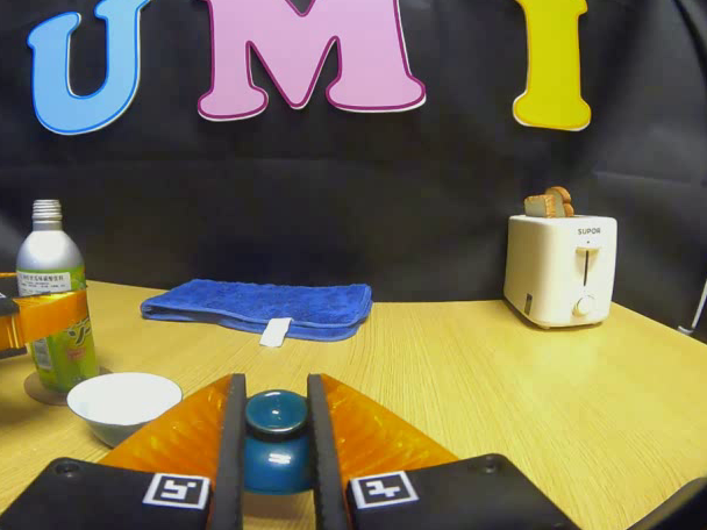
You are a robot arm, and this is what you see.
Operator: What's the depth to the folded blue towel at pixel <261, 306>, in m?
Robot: Estimated at 0.552 m.
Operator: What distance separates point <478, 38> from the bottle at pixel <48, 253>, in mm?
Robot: My estimate is 624 mm.
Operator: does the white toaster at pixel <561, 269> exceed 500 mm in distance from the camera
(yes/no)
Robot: no
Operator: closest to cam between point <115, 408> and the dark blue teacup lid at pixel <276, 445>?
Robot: The dark blue teacup lid at pixel <276, 445> sits closer.
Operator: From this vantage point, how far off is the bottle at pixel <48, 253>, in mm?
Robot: Roughly 220 mm from the viewpoint.
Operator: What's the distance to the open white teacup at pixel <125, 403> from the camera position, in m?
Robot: It's 0.203 m away.
